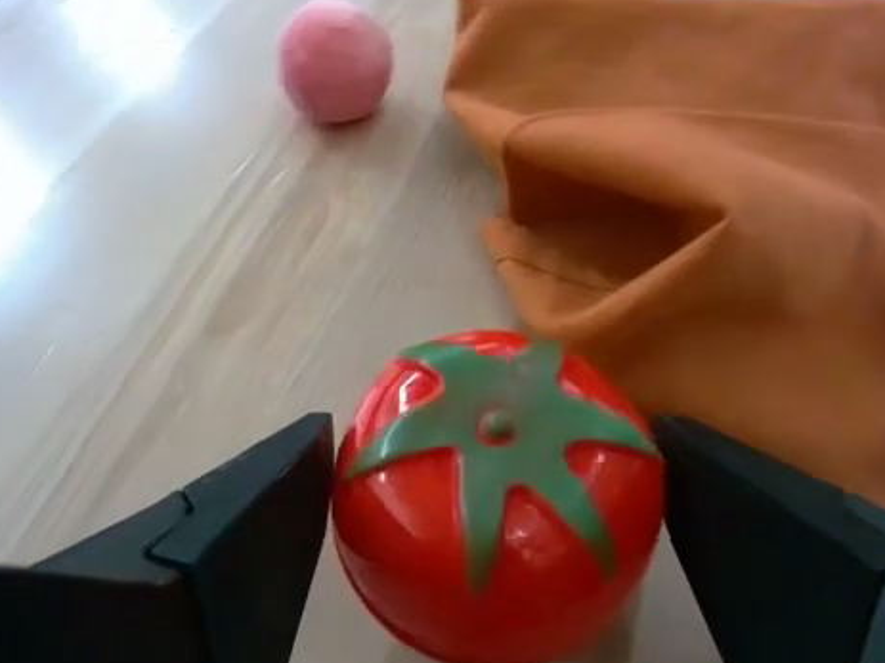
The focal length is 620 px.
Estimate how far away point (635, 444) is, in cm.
9.3
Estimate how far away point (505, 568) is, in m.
0.081
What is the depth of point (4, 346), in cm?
14.5
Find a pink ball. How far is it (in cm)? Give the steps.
Position in the image: (337, 52)
Edges: (280, 61), (390, 61)
Span in pixels = 390 - 280 = 110 px
Actual span ≈ 3.1 cm
Depth = focal length × actual span / span in pixels = 620 × 3.1 / 110 = 17.5 cm
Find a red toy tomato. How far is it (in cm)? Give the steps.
Position in the image: (497, 467)
Edges: (351, 430), (641, 575)
Span in pixels = √((641 - 351)² + (575 - 430)²) = 324 px
Actual span ≈ 4.8 cm
Depth = focal length × actual span / span in pixels = 620 × 4.8 / 324 = 9.2 cm
